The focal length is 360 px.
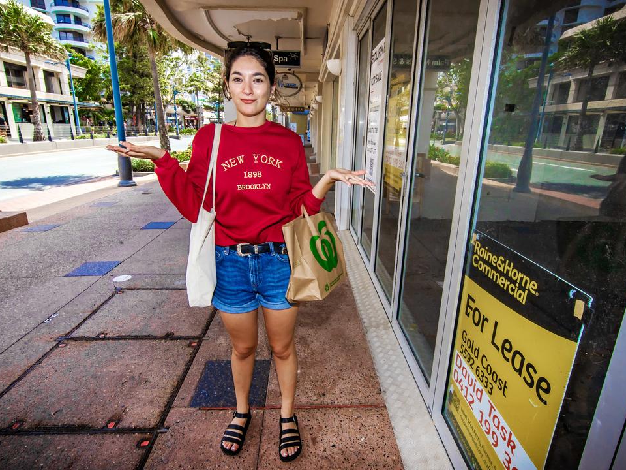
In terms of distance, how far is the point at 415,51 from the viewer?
266 cm

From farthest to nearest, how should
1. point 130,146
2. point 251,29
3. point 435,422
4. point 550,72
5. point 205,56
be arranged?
point 205,56, point 251,29, point 435,422, point 130,146, point 550,72

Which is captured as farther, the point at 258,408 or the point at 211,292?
the point at 258,408

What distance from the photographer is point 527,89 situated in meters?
1.36

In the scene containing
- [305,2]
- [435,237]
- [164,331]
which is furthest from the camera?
[305,2]

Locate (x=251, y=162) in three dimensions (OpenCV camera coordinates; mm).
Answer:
(-297, -348, 1756)

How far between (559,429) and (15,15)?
37.9 metres

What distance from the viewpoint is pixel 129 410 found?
2.38 m

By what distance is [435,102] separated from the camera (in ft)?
8.58

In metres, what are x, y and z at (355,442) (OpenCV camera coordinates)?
(0.25, 1.21, 2.11)

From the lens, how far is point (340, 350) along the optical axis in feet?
9.76

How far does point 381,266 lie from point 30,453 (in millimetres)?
3252

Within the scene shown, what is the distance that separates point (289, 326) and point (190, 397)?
3.57ft

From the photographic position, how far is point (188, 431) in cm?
221

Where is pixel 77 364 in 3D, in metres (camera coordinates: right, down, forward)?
(-1.82, 1.00, 2.84)

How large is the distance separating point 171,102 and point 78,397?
49.0 meters

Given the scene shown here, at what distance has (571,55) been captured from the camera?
3.77 feet

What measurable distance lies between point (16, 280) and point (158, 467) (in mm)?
3746

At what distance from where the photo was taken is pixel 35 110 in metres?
28.3

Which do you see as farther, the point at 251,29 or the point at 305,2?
the point at 251,29

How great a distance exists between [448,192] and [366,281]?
1.75 m

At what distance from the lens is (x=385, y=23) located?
12.7 ft

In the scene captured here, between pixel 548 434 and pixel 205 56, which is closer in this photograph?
pixel 548 434
